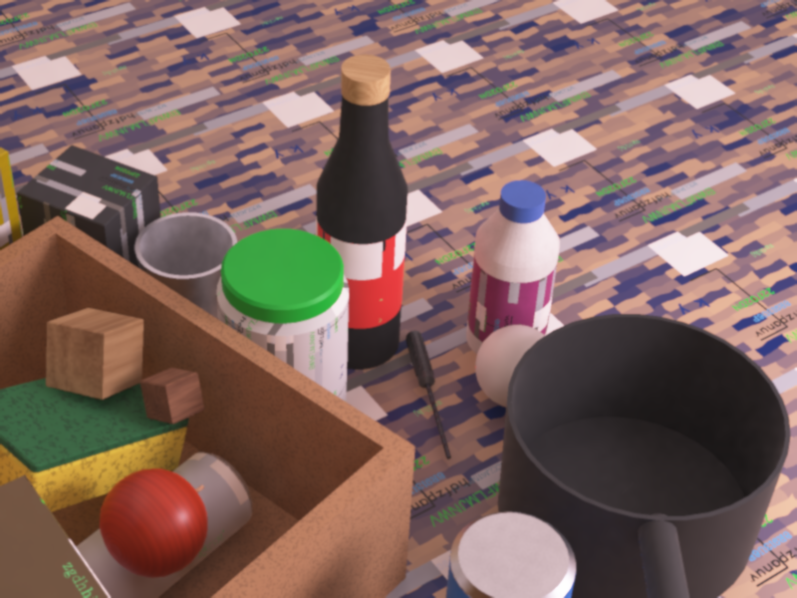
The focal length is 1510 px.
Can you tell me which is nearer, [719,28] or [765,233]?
[765,233]

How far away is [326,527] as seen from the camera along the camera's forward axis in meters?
0.803

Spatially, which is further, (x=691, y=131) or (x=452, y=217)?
(x=691, y=131)

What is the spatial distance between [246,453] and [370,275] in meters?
0.145

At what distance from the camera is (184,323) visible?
0.918m

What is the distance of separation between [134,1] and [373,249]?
533 millimetres

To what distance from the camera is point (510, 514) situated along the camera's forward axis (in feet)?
2.653

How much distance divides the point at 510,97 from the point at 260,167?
237 mm

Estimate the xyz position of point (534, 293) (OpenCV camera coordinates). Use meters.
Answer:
(0.092, -0.004, 1.023)

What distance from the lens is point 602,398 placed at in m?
1.015

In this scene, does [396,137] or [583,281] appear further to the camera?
[396,137]

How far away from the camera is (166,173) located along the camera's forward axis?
121.1 cm

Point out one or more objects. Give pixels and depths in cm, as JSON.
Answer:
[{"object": "block", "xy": [94, 353], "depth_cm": 88.6}, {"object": "pot", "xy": [644, 453], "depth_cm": 100.4}]

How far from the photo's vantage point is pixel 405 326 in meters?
1.091

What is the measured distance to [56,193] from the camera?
0.997m

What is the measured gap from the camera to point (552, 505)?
87.6 centimetres

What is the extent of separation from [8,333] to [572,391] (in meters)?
0.371

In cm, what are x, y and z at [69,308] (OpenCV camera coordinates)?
(-22.0, 0.6, 100.9)
